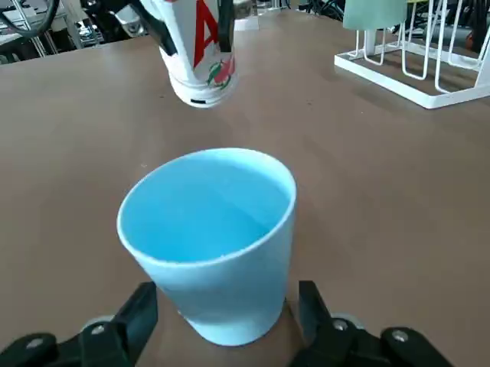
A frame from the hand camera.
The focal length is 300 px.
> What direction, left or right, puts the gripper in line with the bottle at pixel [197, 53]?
left
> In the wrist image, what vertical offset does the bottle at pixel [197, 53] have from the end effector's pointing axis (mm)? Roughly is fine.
133 mm up
